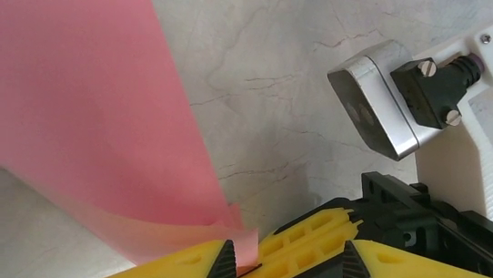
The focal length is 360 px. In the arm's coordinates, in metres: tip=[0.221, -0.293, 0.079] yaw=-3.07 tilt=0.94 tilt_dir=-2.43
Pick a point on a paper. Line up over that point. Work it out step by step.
Paper: pixel (100, 133)
Going straight down, the gripper lands at: (166, 223)
Error right in the image: about -0.025 m
Error up in the image: about 0.034 m
Image right, in the arm's axes = (cos(yaw), sin(yaw)) = (cos(-3.07), sin(-3.07)) = (-0.997, -0.072)
Image up, in the arm's axes = (-sin(yaw), cos(yaw)) = (0.072, -0.997)
Move = error right * image right + error up * image up = -0.025 * (-0.997, -0.072) + 0.034 * (0.072, -0.997) = (0.027, -0.032) m
Goal = tip + move = (0.221, -0.293) + (0.027, -0.032) = (0.248, -0.325) m
Length of the move = sqrt(0.027^2 + (-0.032)^2) = 0.042 m
Lined up before moving (within 0.02 m)? 0.042 >= 0.02, so no
